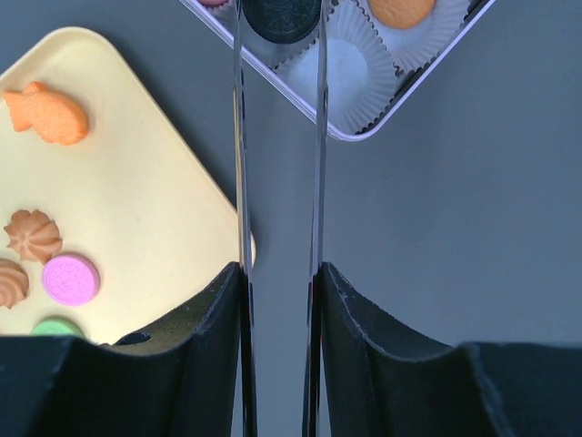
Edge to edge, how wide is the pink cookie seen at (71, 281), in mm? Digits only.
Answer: 47
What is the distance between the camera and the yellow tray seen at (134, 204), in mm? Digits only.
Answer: 278
